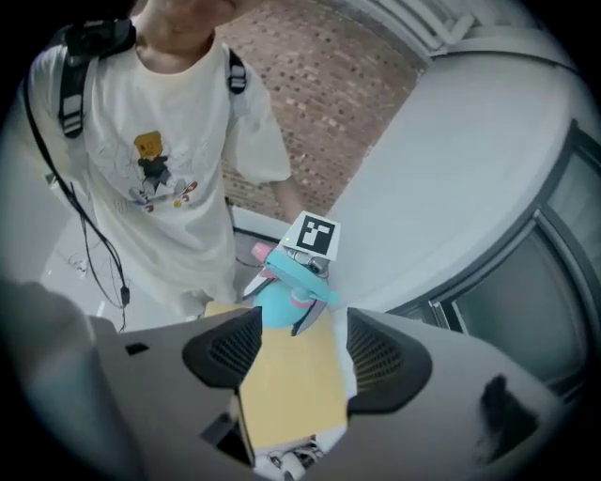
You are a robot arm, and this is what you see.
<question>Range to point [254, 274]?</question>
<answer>Approximately 151.1 cm</answer>
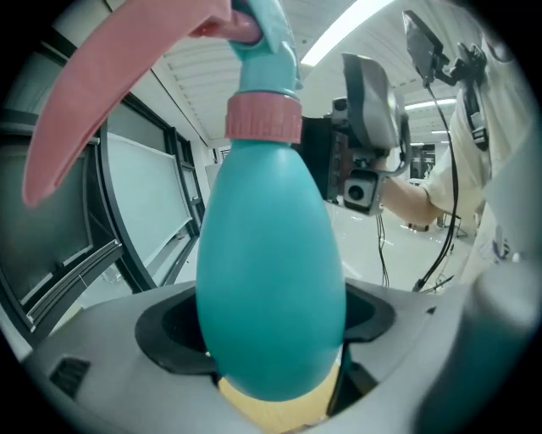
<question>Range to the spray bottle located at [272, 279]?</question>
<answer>Approximately 5.4 cm</answer>
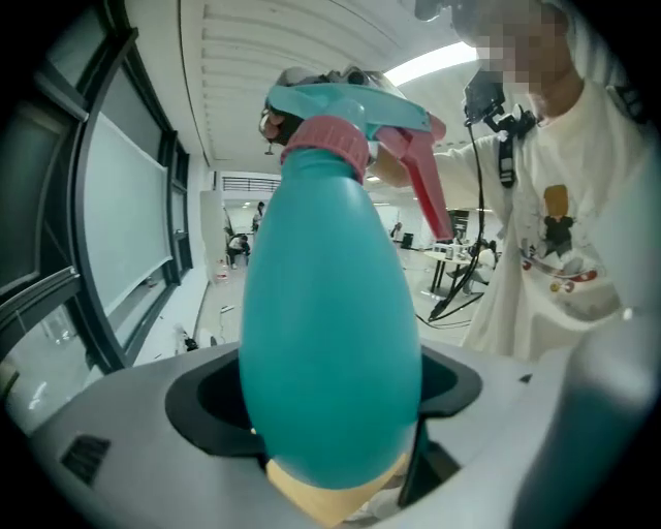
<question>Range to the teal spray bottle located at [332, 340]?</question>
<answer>Approximately 5.1 cm</answer>
